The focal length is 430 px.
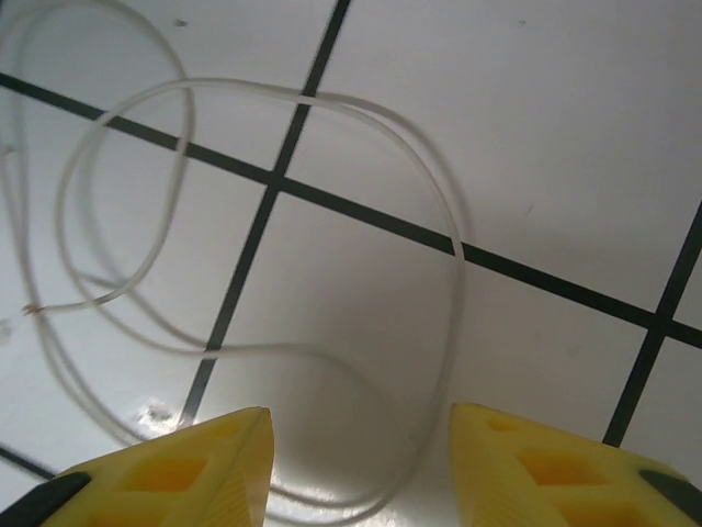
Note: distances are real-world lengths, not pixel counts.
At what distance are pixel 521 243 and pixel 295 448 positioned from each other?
0.077 meters

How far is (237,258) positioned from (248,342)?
22mm

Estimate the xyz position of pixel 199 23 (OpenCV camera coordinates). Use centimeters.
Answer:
(-4.1, -6.7, 11.7)

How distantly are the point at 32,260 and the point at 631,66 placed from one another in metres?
0.166

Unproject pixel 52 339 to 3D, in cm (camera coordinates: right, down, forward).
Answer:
(-8.5, 2.0, 12.2)

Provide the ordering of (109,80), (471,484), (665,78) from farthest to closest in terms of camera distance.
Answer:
(109,80) > (665,78) > (471,484)

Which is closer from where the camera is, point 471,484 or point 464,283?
point 471,484

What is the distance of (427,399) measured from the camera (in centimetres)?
10.8

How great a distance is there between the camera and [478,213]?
106 millimetres

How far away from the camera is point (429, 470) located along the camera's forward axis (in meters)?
0.107

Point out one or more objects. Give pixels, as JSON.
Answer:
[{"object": "cable", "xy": [457, 264]}]

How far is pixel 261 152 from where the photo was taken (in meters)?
0.114

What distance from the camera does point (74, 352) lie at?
0.398 ft

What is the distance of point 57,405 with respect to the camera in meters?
0.122

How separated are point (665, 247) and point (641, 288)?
1.1 cm

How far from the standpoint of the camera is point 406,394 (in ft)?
0.355

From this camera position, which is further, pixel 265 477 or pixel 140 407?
pixel 140 407

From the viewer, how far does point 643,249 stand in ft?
0.331
